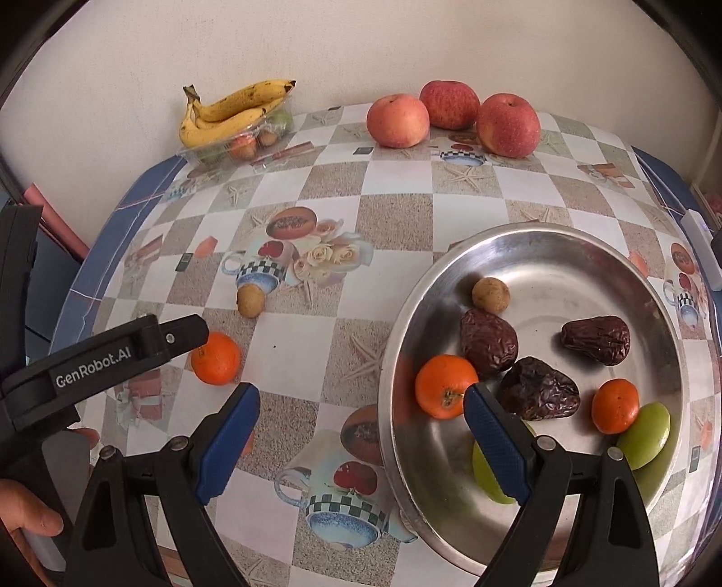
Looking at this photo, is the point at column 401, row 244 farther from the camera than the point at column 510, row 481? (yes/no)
Yes

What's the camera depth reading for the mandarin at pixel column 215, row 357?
17 cm

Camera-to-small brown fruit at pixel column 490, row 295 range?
16 cm

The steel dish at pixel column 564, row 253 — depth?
16 cm

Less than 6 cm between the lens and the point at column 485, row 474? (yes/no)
No

